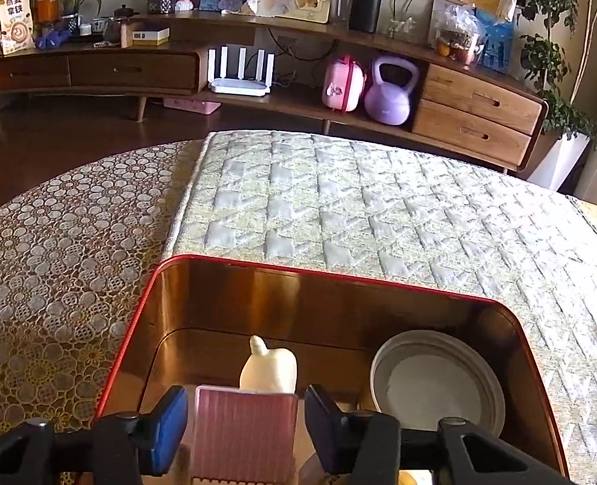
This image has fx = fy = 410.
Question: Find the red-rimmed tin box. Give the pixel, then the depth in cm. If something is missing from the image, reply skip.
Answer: <304, 275>, 19 cm

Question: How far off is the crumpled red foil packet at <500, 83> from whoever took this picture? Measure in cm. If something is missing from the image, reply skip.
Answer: skip

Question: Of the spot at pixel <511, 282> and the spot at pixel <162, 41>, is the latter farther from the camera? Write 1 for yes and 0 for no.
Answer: 1

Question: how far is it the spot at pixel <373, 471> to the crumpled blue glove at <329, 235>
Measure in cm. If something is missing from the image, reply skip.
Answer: skip

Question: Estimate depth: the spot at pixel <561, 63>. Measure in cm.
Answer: about 137 cm

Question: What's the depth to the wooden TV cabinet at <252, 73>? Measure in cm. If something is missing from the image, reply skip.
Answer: about 162 cm

